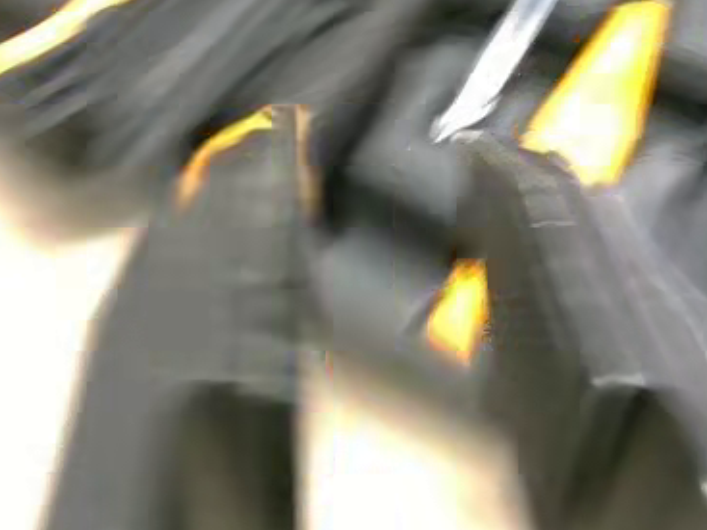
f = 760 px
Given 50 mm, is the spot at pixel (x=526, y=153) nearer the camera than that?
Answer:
no
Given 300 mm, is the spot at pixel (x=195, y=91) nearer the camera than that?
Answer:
yes
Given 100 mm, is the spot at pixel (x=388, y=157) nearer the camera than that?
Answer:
no
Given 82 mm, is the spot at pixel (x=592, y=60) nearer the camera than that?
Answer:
no
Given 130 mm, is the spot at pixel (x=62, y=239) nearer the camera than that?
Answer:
no
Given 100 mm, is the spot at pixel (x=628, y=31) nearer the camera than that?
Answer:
no
